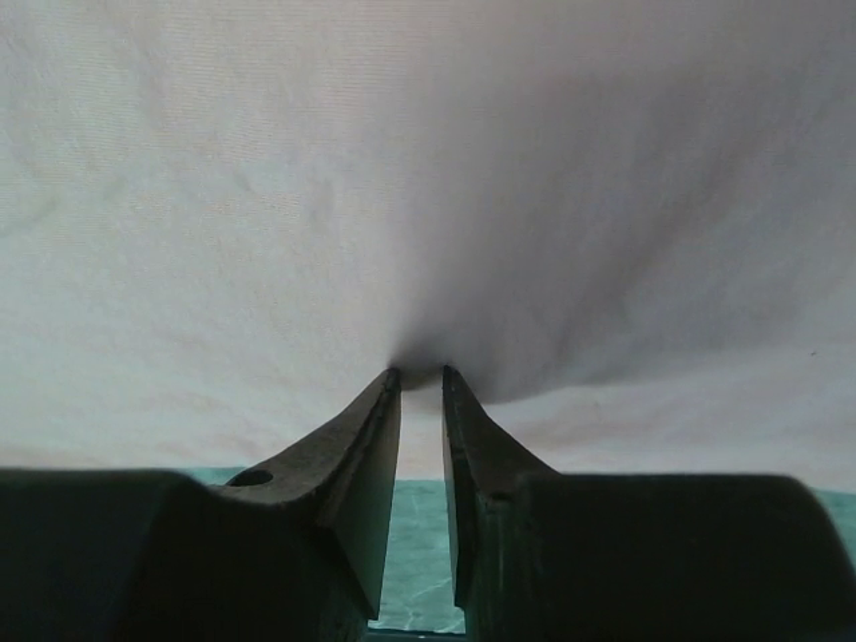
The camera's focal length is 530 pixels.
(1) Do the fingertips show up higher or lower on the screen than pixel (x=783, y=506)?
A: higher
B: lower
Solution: A
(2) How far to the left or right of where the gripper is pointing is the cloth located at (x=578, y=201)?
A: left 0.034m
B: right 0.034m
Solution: B
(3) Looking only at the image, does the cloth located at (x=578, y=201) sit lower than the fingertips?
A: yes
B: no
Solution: B
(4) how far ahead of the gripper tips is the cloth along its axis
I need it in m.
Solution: 0.006m
